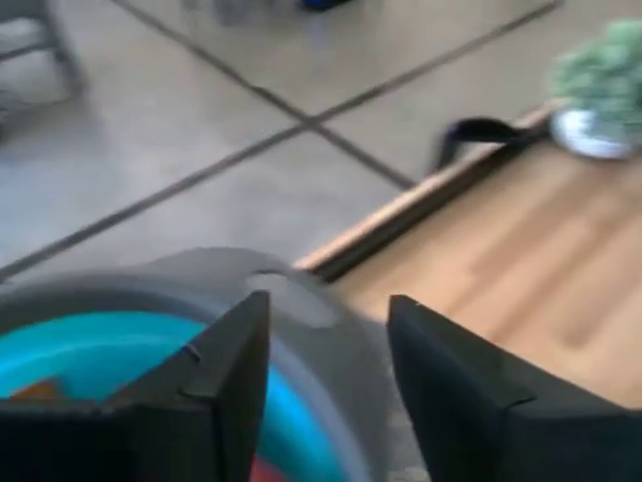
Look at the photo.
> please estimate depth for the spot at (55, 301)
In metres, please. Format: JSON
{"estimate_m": 0.15}
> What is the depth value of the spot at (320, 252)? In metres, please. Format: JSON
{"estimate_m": 0.44}
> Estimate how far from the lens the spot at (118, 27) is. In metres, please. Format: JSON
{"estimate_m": 3.34}
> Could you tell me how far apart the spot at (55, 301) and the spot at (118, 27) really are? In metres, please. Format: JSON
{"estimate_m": 3.93}
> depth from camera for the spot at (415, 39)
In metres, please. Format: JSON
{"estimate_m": 3.02}
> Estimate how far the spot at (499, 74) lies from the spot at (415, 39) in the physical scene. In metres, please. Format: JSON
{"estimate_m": 0.70}
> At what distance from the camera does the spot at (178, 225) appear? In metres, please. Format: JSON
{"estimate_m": 1.78}
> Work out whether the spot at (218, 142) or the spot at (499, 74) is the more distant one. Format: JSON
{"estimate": "spot at (499, 74)"}
